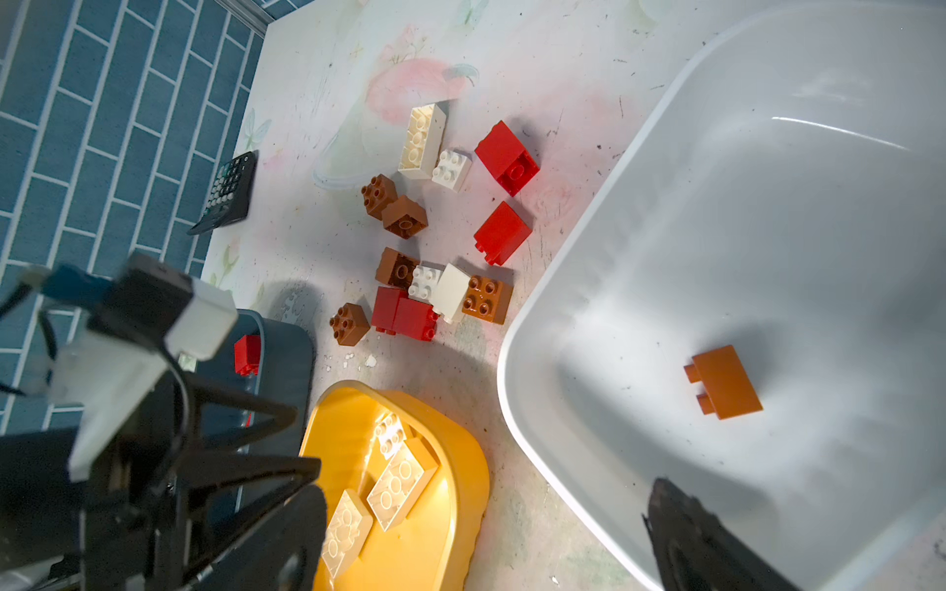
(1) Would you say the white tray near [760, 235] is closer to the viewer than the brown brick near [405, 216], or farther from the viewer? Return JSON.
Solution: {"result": "closer"}
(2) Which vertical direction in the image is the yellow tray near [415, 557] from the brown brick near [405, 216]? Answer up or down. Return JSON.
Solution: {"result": "down"}
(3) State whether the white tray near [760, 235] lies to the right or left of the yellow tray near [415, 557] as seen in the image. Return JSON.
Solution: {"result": "right"}
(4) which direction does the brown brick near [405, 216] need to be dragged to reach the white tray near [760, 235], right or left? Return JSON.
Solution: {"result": "right"}
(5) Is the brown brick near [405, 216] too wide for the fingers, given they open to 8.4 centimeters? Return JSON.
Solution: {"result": false}
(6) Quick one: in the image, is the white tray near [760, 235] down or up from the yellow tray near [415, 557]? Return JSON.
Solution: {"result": "up"}
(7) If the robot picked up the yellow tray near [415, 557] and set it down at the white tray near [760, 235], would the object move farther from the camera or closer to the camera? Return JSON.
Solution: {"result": "closer"}
